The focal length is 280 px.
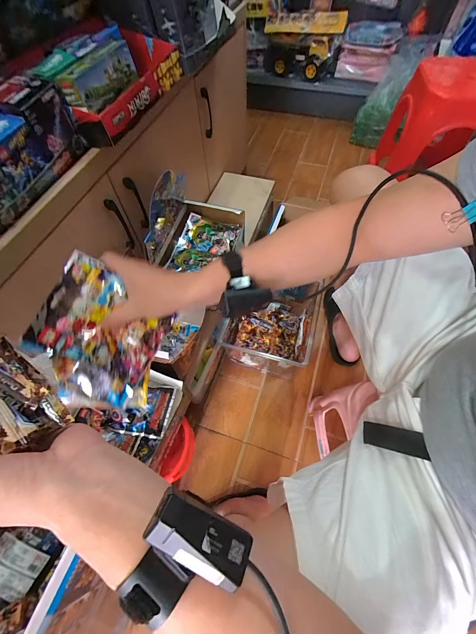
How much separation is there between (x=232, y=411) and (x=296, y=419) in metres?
0.190

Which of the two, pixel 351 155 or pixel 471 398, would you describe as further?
pixel 351 155

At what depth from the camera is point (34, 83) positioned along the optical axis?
1.299 ft

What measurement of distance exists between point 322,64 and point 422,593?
6.747 feet

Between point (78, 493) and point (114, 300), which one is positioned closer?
point (78, 493)

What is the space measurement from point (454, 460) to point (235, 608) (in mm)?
267

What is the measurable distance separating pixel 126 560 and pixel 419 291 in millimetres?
515

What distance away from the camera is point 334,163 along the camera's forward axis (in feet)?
4.642

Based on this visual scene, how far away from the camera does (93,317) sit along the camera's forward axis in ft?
1.249

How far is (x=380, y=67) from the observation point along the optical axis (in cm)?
147.3

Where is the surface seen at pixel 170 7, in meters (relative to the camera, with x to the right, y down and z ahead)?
(-0.124, -0.574, 0.517)

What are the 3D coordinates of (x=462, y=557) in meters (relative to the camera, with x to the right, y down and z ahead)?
(0.242, 0.259, 0.301)

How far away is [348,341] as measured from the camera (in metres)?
0.836

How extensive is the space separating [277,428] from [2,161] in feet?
2.664

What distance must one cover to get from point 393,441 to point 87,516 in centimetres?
36.7

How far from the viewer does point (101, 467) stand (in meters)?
0.217

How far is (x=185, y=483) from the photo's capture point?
29.57 inches

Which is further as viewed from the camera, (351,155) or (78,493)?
(351,155)

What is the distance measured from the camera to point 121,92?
18.31 inches

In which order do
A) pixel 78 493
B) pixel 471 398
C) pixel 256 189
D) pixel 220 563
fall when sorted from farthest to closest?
pixel 256 189 → pixel 471 398 → pixel 78 493 → pixel 220 563

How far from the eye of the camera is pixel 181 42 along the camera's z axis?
57.2 cm

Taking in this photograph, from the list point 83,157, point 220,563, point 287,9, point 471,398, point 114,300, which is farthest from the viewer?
point 287,9

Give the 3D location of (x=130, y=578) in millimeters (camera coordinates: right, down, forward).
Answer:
(-71, 174, 185)
